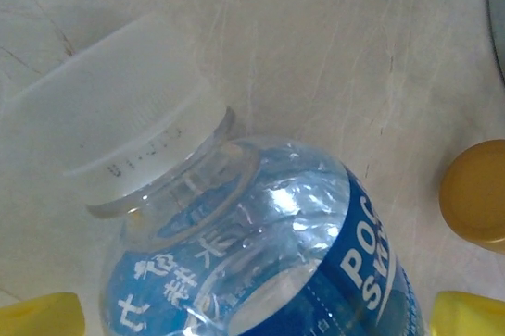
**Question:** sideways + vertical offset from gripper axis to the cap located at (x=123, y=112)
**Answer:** 0.034 m to the left; 0.045 m up

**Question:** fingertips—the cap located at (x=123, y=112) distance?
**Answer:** 0.062 m

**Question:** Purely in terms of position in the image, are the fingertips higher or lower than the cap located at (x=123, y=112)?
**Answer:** lower

